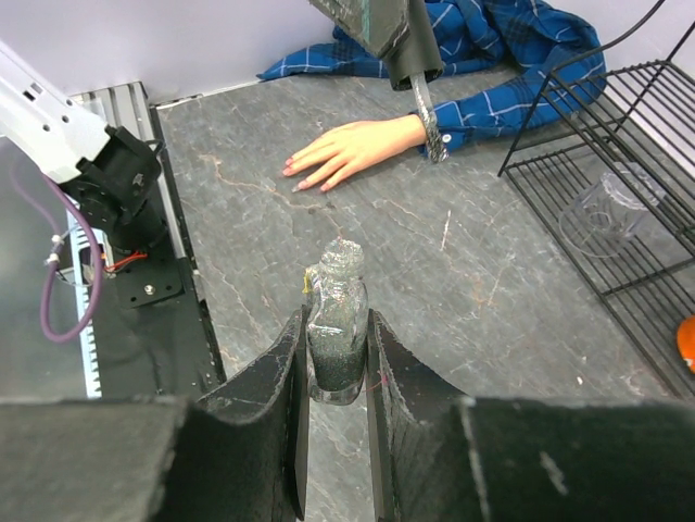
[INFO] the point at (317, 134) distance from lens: 64 cm
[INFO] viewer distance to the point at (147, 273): 50 cm
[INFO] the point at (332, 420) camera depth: 43 cm
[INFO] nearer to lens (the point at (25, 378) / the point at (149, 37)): the point at (25, 378)
